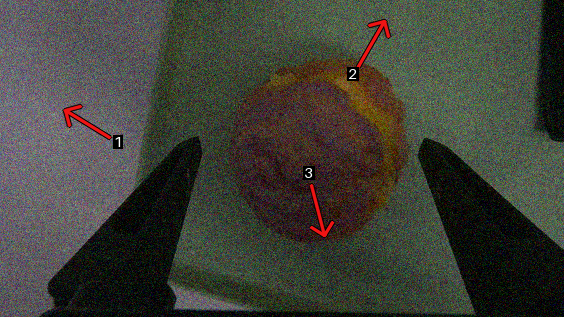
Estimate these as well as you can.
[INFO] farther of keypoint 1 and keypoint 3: Keypoint 1
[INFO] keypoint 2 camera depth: 5.3 inches
